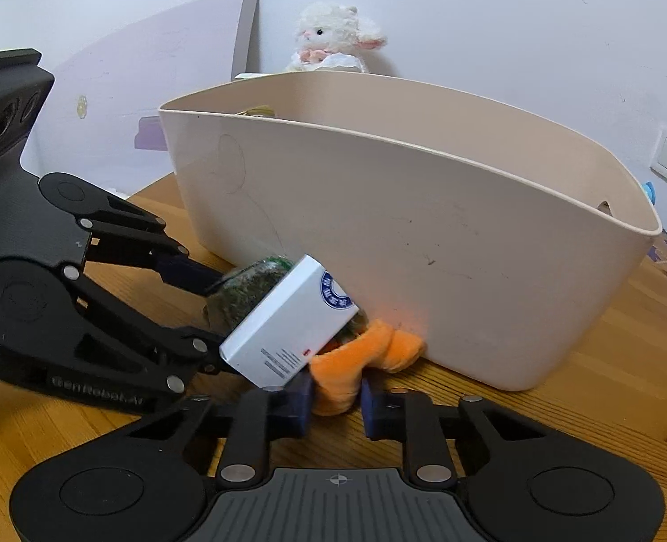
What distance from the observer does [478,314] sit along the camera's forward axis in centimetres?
12.6

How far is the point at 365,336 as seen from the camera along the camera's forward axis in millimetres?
140

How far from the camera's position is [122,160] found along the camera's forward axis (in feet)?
2.637

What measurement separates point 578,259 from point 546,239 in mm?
14

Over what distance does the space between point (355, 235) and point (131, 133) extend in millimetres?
900

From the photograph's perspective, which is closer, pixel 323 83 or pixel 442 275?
pixel 442 275

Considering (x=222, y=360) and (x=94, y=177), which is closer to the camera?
(x=222, y=360)

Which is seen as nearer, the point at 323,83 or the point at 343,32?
the point at 323,83

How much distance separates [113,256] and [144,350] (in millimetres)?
73

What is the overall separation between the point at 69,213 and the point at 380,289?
0.158 m

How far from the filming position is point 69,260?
0.104 meters

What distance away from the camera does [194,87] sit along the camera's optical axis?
58.6cm

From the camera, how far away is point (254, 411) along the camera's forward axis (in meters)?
0.080

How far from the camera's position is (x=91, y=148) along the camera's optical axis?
85.9cm

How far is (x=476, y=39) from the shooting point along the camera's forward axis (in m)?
0.398

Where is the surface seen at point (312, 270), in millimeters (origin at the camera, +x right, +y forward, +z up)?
(-10, 150, 0)

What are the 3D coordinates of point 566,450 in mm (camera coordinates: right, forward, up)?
(52, 53, -39)

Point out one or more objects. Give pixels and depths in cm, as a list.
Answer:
- bag [247, 290]: 16.2 cm
- white box [291, 326]: 14.2 cm
- plush lamb [331, 38]: 41.2 cm
- tub [429, 237]: 11.6 cm
